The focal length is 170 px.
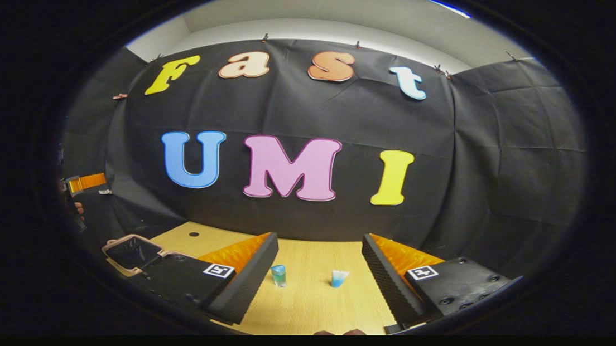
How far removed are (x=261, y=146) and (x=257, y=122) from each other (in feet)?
0.398

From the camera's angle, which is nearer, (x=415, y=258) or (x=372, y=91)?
(x=415, y=258)

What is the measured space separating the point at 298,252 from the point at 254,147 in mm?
549

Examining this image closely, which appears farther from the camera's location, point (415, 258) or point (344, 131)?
point (344, 131)

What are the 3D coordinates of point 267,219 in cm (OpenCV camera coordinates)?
(-18.9, 24.3, 73.8)

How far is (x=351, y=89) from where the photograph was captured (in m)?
0.632

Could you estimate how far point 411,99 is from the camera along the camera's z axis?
2.068 feet

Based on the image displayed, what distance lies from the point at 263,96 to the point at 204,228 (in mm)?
874

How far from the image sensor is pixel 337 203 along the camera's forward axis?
0.721m

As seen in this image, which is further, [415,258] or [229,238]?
[229,238]

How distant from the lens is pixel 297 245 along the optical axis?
726mm

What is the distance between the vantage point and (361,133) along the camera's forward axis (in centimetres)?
66.5

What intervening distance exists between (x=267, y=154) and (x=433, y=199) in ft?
2.921

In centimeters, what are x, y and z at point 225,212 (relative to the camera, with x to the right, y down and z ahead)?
(-40.8, 21.5, 73.4)

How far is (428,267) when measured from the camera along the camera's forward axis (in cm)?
6.0

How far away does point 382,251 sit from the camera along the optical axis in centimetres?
10.2

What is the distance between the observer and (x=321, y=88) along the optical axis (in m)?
0.631

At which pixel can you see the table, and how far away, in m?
(319,298), 0.396 m
